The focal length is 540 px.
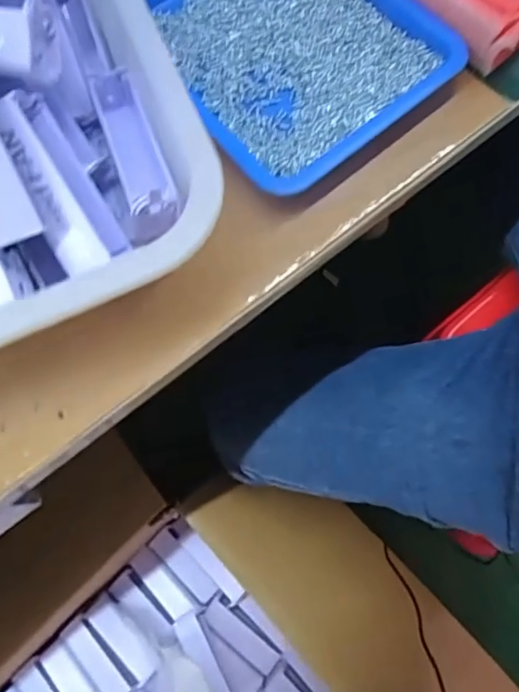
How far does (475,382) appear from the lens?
1.601 feet

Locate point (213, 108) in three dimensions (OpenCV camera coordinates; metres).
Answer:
(-0.032, -0.166, 0.353)

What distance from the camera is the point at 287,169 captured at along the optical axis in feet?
1.092

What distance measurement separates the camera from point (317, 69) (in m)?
0.347

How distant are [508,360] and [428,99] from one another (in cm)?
26.2

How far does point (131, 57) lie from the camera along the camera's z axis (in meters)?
0.294

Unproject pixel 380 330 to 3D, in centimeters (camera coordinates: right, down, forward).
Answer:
(19.6, -3.2, 85.5)

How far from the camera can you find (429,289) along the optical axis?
2.723 ft

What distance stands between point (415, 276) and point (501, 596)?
45.6 centimetres

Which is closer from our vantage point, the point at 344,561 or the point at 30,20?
the point at 30,20

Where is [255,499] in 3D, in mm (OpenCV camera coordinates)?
(-2, 171, 655)

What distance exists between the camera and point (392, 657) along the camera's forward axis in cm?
56.3

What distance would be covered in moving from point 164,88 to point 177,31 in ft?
0.450

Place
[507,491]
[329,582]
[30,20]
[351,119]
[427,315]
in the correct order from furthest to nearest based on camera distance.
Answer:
[427,315]
[329,582]
[507,491]
[351,119]
[30,20]

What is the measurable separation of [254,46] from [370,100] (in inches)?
3.77

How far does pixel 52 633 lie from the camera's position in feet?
2.272

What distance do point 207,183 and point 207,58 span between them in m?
0.168

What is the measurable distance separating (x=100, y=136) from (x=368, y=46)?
197 mm

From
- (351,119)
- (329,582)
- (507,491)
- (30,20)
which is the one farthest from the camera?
(329,582)

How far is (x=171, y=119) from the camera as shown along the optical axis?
274 millimetres

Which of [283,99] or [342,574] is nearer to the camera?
[283,99]

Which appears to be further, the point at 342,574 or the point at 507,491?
the point at 342,574

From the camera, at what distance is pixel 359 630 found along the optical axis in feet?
1.905
